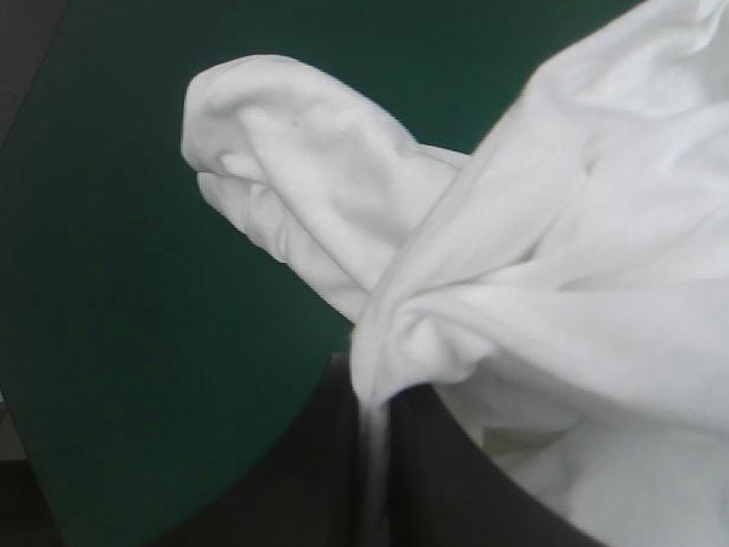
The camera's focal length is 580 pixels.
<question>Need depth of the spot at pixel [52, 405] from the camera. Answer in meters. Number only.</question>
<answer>0.498</answer>
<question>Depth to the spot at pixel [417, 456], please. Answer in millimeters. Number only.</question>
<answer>83</answer>
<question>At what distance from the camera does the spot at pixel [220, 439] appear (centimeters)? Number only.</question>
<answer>37.8</answer>
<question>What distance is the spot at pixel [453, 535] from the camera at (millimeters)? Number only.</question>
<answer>63</answer>
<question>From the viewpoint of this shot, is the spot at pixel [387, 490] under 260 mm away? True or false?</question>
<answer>true</answer>
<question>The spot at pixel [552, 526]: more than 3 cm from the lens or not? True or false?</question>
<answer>true</answer>
